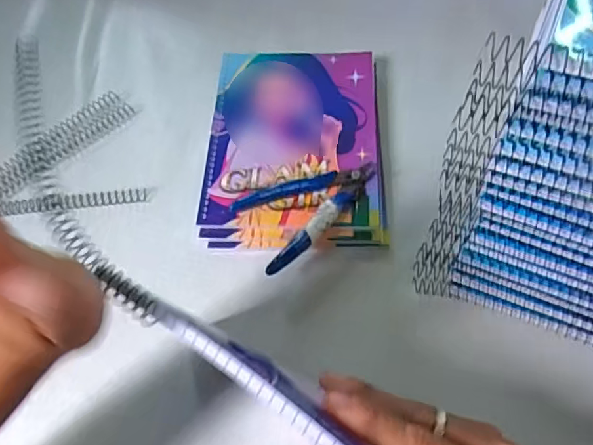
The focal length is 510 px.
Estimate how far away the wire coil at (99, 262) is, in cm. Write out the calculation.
Endpoints: (50, 214), (156, 320)
Actual size ≈ 7.4 cm
Size in pixels = sqrt((156 - 50)^2 + (320 - 214)^2) = 150 px
Depth = focal length * actual size / size in pixels = 510 * 7.4 / 150 = 25.2 cm
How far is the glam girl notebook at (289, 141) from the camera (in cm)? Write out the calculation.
Endpoints: (279, 53), (279, 250)
Actual size ≈ 17.5 cm
Size in pixels = 250 - 53 = 197 px
Depth = focal length * actual size / size in pixels = 510 * 17.5 / 197 = 45.3 cm
